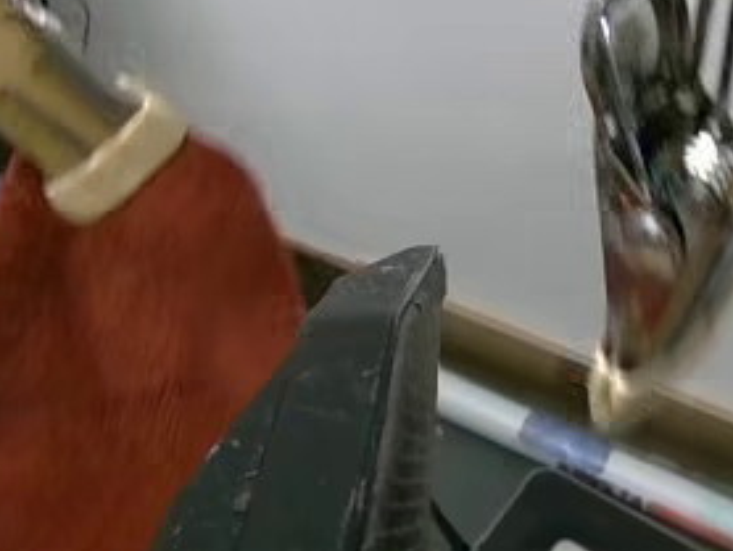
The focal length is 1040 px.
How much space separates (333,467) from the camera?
2.81 inches

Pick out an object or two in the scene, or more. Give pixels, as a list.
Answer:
- empty silver clip (655, 185)

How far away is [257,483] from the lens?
0.07m

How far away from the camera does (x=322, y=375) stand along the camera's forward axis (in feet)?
0.26

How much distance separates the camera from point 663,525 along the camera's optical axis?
949 millimetres

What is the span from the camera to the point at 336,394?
7.6 cm

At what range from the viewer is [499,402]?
105.9 cm

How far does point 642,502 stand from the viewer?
3.188 ft

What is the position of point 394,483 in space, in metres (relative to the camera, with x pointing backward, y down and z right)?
(-0.075, 0.014, 0.002)

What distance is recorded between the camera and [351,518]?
0.223 ft
